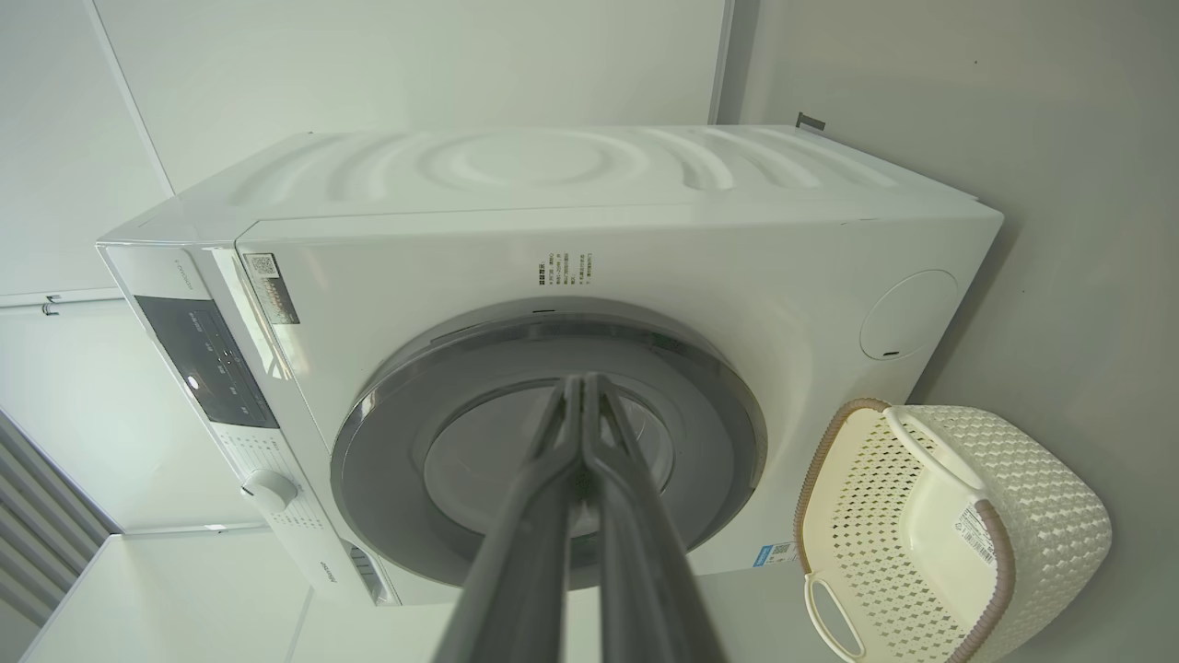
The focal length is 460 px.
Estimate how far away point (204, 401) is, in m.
0.422
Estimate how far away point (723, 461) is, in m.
0.513
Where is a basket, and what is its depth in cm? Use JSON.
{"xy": [951, 526], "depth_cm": 50.4}
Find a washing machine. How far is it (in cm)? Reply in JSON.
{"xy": [379, 282], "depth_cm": 36.4}
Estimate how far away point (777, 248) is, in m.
0.391
